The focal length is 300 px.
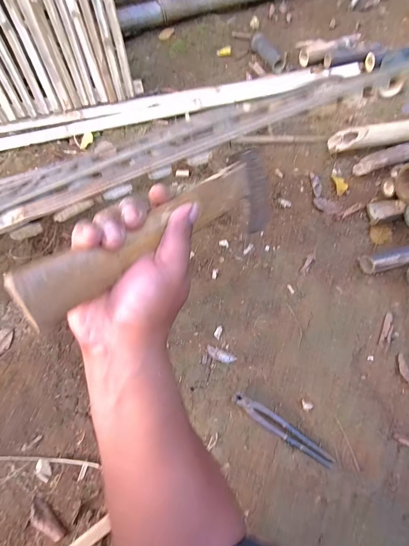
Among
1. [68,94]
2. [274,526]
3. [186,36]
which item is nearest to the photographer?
[274,526]

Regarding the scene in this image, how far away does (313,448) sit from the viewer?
576 mm

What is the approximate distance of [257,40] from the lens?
1.319 meters

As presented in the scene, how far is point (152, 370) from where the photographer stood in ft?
0.701

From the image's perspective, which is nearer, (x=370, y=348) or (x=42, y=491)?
(x=42, y=491)

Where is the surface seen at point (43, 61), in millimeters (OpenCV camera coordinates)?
(-567, -745, 1055)

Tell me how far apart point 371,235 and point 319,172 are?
0.850 ft

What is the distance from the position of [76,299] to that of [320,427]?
0.599 meters

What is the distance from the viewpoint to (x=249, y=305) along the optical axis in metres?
0.738

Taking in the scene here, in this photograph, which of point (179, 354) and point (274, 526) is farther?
point (179, 354)

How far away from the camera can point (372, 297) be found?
73.5 centimetres

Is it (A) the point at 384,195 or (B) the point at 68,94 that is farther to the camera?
(B) the point at 68,94

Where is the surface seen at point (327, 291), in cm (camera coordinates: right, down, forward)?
(30.6, 4.6, 74.6)

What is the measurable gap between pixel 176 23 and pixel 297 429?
186.8 cm

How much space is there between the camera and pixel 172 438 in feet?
0.749

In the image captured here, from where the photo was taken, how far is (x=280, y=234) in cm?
83.0

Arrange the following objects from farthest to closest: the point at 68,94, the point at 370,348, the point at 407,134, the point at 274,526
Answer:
the point at 68,94, the point at 407,134, the point at 370,348, the point at 274,526

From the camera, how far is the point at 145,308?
0.661ft

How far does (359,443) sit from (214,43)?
5.498 feet

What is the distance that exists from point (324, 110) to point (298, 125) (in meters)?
0.115

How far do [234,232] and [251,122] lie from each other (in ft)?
1.554

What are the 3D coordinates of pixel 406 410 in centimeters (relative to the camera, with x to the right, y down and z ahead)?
(42.1, 28.7, 62.6)

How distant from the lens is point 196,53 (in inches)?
55.55
